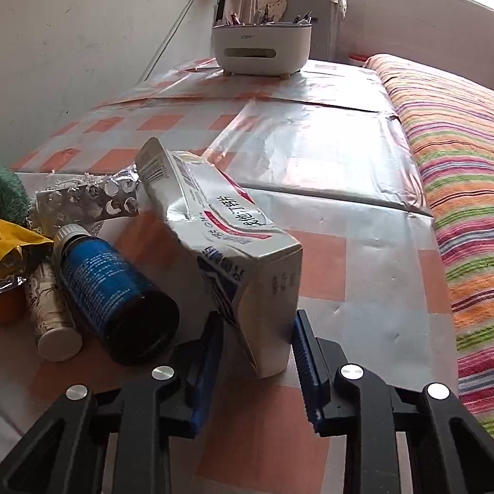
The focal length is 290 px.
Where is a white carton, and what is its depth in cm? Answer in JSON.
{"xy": [247, 259], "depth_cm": 9.0}
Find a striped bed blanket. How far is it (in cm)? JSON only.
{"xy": [491, 225], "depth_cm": 21.4}
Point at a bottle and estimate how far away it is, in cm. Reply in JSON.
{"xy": [133, 317], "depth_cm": 11.6}
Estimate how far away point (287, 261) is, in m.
0.094
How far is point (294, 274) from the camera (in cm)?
9.8
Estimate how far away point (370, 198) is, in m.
0.235
